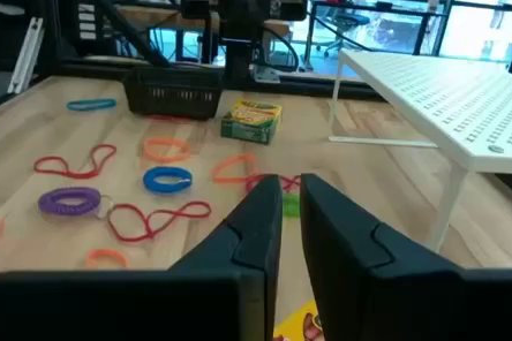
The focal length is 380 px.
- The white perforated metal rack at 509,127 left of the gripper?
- no
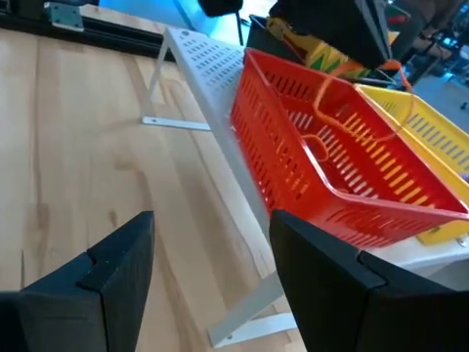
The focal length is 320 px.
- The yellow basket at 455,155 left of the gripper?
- no
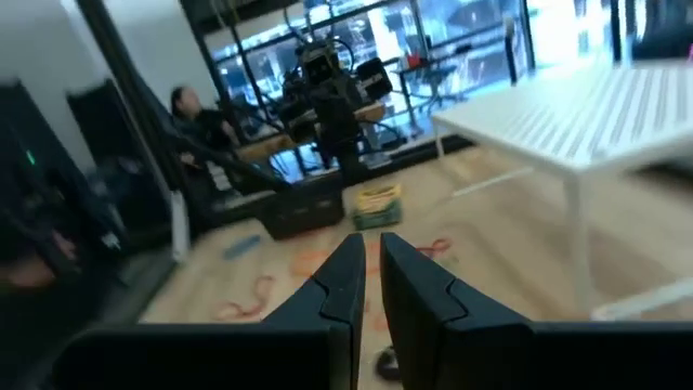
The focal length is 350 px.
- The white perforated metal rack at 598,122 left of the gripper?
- no
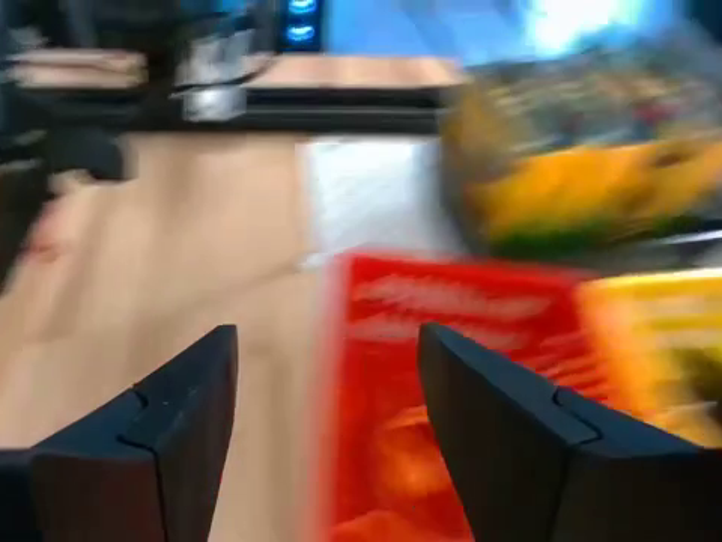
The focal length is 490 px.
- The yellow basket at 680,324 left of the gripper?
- no
